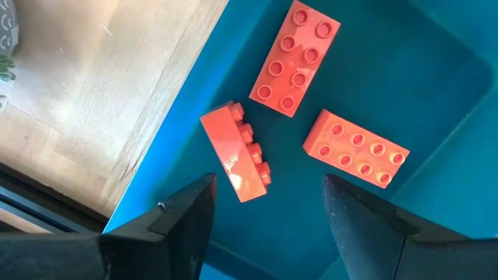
**Question:** If the left half of the photo were blacked out, could you still see the part of the blue tray seen at column 405, row 78?
**Answer:** yes

**Question:** Measuring distance in pixels from the image's bottom edge, which of the smaller orange block seen at column 341, row 144 or the orange brick seen at column 308, row 30 is farther?
**Answer:** the orange brick

